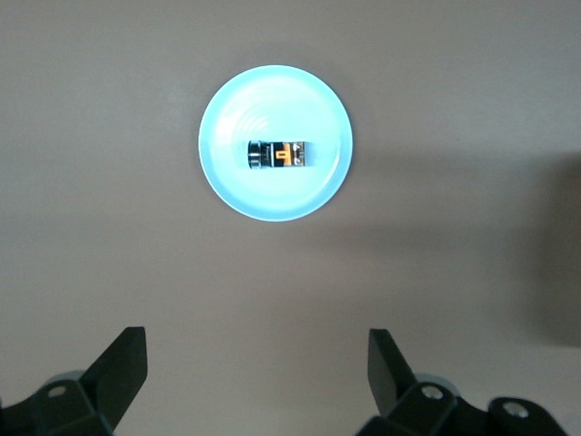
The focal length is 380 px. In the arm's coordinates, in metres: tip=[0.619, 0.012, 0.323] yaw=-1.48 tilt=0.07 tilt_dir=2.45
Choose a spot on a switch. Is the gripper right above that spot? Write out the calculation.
Switch: at (278, 155)
Going straight down, the gripper lands at: (286, 221)
Offset right in the picture ≈ -0.007 m
Offset up in the picture ≈ 0.082 m
Picture right, in the arm's axes = (cos(yaw), sin(yaw)) = (cos(-1.48), sin(-1.48)) = (0.091, -0.996)
Picture up, in the arm's axes = (-sin(yaw), cos(yaw)) = (0.996, 0.091)
Move = offset right × picture right + offset up × picture up = -0.007 × (0.091, -0.996) + 0.082 × (0.996, 0.091) = (0.081, 0.014) m
New position = tip + move = (0.619, 0.012) + (0.081, 0.014) = (0.700, 0.026) m
Length of the move = √(0.081² + 0.014²) = 0.082 m
Lined up (within 0.02 m)? 0.082 ≥ 0.02, so no
